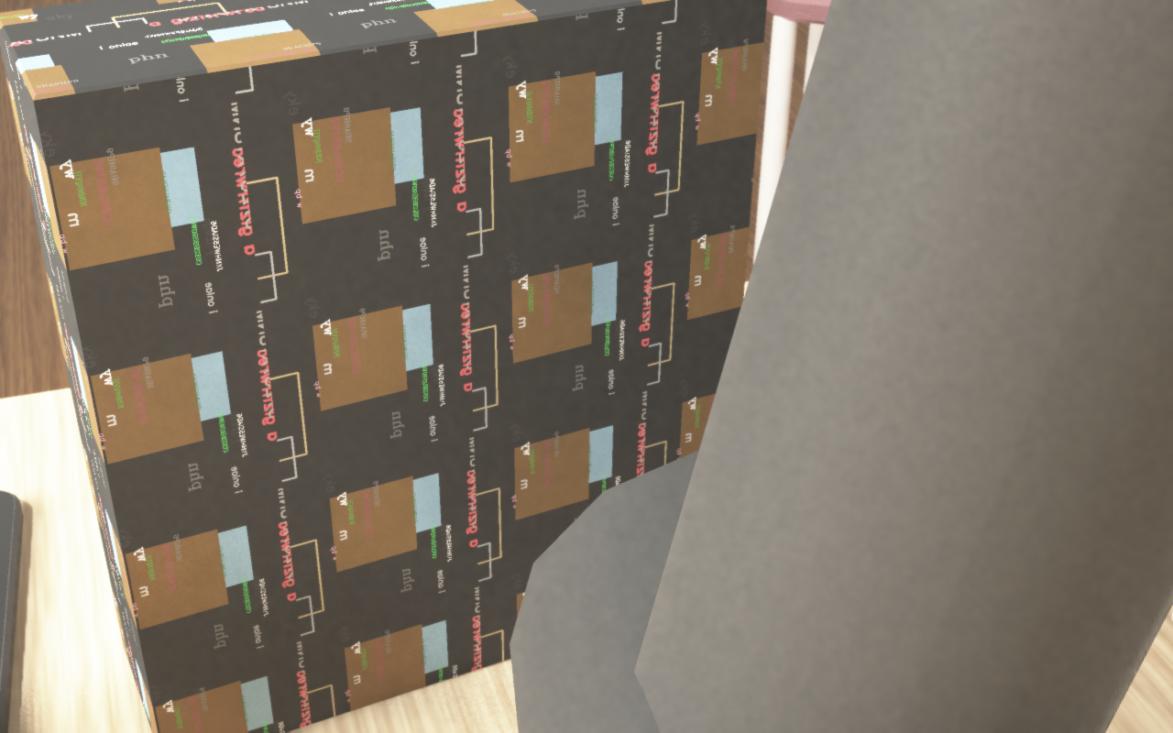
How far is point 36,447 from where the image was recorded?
0.554m

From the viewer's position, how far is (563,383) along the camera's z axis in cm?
41.9

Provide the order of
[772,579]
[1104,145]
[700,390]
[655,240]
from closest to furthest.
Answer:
[1104,145], [772,579], [655,240], [700,390]

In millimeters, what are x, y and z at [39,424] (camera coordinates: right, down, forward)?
(-204, 22, 566)

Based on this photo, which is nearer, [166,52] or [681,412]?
[166,52]

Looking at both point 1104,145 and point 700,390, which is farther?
point 700,390

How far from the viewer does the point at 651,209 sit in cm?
40.2

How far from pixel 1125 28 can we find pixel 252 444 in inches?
10.36

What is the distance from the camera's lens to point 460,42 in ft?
1.159

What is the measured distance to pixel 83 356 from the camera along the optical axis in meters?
0.350

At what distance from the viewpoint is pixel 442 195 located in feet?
1.219

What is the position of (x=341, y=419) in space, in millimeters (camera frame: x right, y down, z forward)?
(-63, 14, 391)

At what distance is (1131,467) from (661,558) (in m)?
0.109

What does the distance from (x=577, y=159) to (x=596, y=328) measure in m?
0.052

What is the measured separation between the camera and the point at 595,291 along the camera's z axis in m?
0.408

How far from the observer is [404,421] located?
401 millimetres

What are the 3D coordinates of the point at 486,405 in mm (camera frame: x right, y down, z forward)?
(-27, 11, 410)

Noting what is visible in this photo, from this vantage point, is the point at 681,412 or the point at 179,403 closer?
the point at 179,403

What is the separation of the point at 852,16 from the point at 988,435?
0.058m

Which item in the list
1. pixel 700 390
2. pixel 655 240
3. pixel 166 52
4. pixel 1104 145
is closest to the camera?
pixel 1104 145

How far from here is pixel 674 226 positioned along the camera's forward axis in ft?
1.341

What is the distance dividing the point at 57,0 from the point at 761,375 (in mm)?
3093
